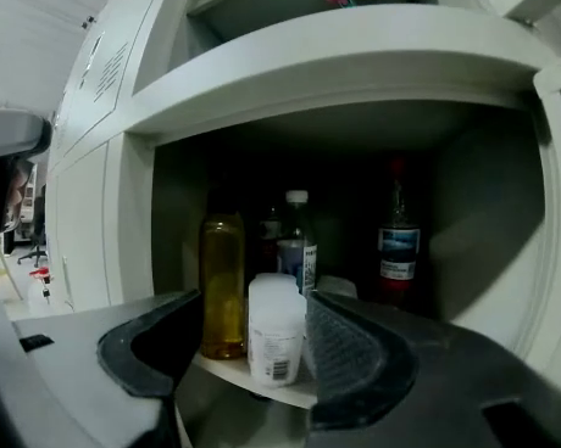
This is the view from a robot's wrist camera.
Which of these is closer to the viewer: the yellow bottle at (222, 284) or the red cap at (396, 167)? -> the yellow bottle
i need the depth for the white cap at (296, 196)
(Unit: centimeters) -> roughly 25.0 cm
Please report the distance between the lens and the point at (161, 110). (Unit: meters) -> roughly 0.081 m
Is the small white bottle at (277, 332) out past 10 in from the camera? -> nope
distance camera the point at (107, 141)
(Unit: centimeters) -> roughly 10.6 cm
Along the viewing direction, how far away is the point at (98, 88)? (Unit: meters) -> roughly 0.122 m
